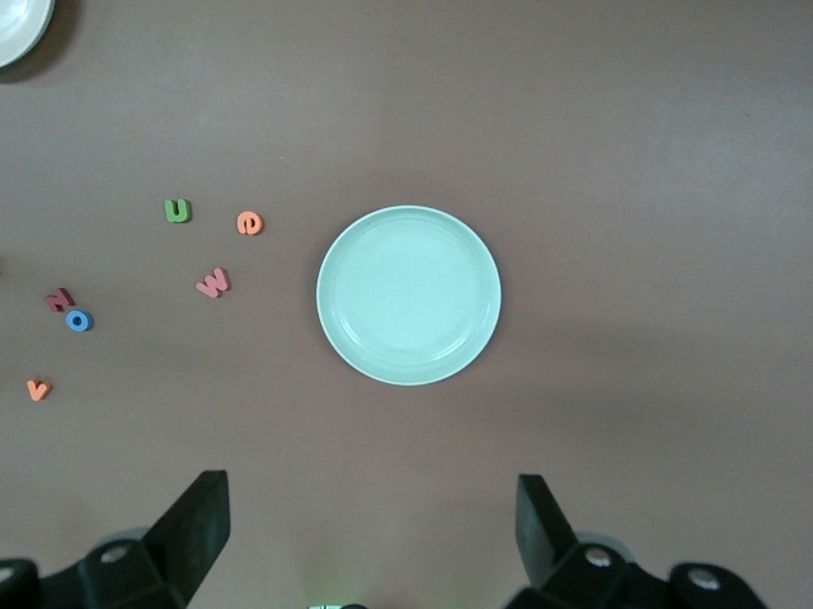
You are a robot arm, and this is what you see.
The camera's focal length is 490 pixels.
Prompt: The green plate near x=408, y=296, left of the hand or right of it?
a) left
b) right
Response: b)

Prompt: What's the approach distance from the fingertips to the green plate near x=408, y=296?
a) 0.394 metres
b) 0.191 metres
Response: a)

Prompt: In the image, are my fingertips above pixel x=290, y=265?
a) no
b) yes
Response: a)

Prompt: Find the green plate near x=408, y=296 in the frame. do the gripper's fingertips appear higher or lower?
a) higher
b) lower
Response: b)

